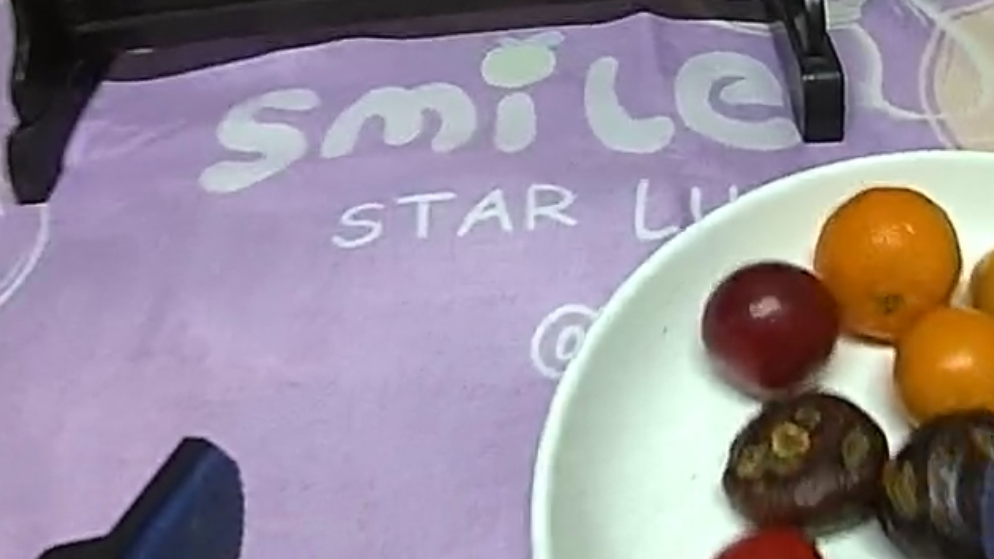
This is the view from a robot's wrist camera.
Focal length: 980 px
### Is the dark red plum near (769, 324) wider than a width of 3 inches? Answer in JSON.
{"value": false}

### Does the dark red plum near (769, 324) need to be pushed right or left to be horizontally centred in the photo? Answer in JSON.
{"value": "left"}

